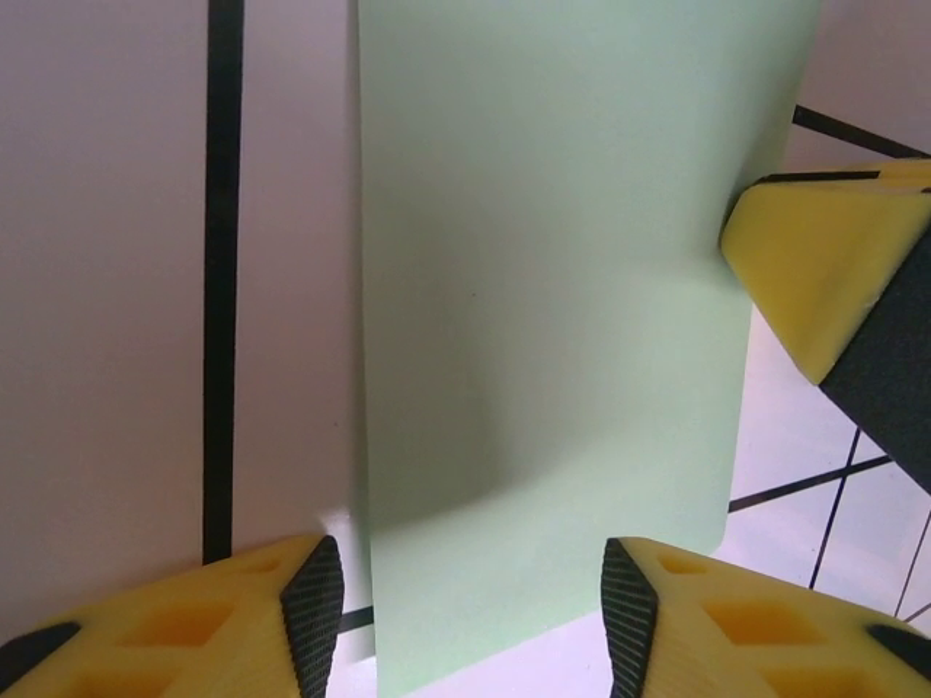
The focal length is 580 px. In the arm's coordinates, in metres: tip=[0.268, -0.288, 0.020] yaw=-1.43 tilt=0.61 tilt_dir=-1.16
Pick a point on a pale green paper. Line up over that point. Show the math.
Pale green paper: pixel (560, 149)
Where the gripper would land: (435, 527)
Error right in the picture ≈ 0.024 m
Error up in the picture ≈ 0.064 m
Picture right, in the arm's axes = (cos(yaw), sin(yaw)) = (cos(-1.43), sin(-1.43)) = (0.140, -0.990)
Picture up, in the arm's axes = (-sin(yaw), cos(yaw)) = (0.990, 0.140)
Move = error right × picture right + error up × picture up = 0.024 × (0.140, -0.990) + 0.064 × (0.990, 0.140) = (0.067, -0.015) m
Target = tip + move = (0.268, -0.288) + (0.067, -0.015) = (0.335, -0.303) m
Length of the move = √(0.067² + (-0.015)²) = 0.069 m
Lined up before moving (within 0.02 m)? 0.069 ≥ 0.02, so no
